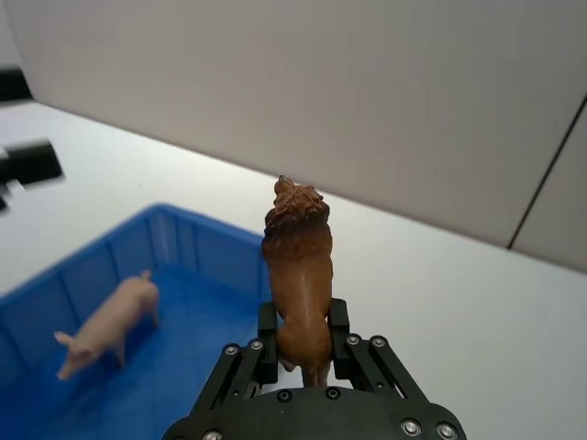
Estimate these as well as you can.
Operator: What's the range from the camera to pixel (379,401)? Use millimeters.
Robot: Approx. 109 millimeters.
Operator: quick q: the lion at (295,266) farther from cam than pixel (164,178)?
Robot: No.
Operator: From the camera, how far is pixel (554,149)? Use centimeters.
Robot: Approx. 40.2 centimeters.
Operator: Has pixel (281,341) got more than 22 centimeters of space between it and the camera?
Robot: No.
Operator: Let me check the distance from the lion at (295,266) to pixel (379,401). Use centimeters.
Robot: Approx. 6.8 centimeters.
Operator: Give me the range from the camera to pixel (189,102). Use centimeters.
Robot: Approx. 60.7 centimeters.
